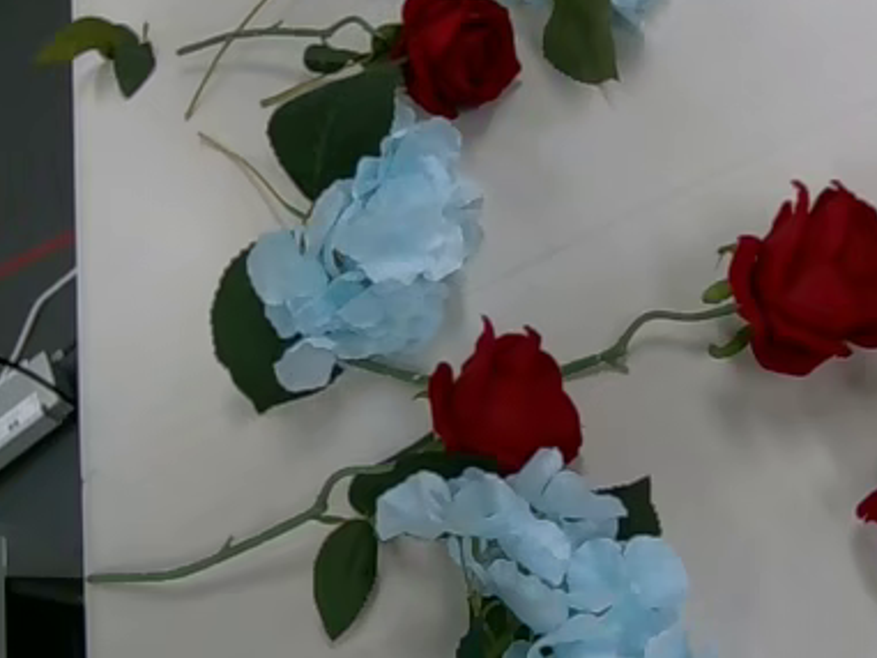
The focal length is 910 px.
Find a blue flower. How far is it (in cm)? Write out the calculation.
Pixel: (385, 256)
Edge pixels: (317, 203), (436, 328)
Size in pixels = √((436 - 317)² + (328 - 203)²) = 173 px
Physical size ≈ 9.8 cm
Depth = focal length · physical size / size in pixels = 910 · 9.8 / 173 = 51.5 cm
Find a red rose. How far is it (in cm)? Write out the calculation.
Pixel: (832, 277)
Edge pixels: (787, 201), (843, 354)
Size in pixels = √((843 - 787)² + (354 - 201)²) = 163 px
Physical size ≈ 7.7 cm
Depth = focal length · physical size / size in pixels = 910 · 7.7 / 163 = 43.0 cm
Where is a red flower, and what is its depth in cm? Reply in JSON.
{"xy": [447, 56], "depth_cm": 55.3}
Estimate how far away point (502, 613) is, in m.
0.35
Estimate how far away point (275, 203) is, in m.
0.62
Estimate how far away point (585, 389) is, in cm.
47.7
